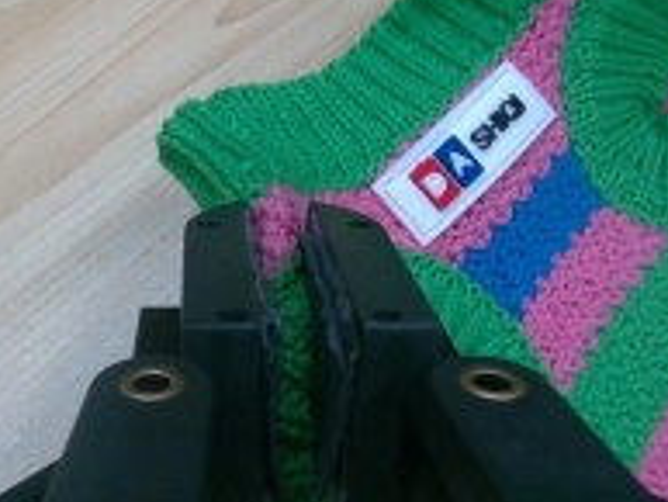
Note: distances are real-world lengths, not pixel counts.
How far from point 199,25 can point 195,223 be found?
0.102 metres

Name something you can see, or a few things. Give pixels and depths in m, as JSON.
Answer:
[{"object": "white label", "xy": [465, 154], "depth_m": 0.135}]

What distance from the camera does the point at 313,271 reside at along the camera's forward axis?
0.321ft

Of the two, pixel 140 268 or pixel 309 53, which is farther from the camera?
pixel 309 53

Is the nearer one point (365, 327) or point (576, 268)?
point (365, 327)

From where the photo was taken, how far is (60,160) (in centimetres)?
16.0

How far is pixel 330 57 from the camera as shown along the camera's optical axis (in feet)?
0.614

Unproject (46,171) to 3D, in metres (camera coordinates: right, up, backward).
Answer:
(-0.063, 0.018, -0.158)

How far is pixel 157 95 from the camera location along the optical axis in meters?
0.174

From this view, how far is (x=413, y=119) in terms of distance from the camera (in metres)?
0.134

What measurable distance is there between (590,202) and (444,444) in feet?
0.284

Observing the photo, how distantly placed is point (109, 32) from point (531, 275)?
0.117 meters

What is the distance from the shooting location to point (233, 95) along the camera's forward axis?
0.124 meters

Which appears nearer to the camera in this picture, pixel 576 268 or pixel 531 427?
pixel 531 427

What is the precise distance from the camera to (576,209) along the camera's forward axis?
0.469ft

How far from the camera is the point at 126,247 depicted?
0.494ft

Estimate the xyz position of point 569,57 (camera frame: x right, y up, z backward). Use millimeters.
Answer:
(42, 35, -146)

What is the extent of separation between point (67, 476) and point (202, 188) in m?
0.063
